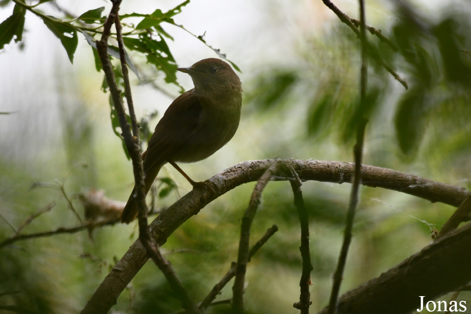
[request] Is the distance from the camera to the diagonal branch near x=233, y=268 smaller than the distance from the camera to the green leaf near x=410, y=120? (Y/N)
[reply] N
[request] Report the depth value at point x=442, y=77. Use inches.
[reply] 14.9
[request] please estimate depth for point x=322, y=267
Use inches.
[reply] 21.8
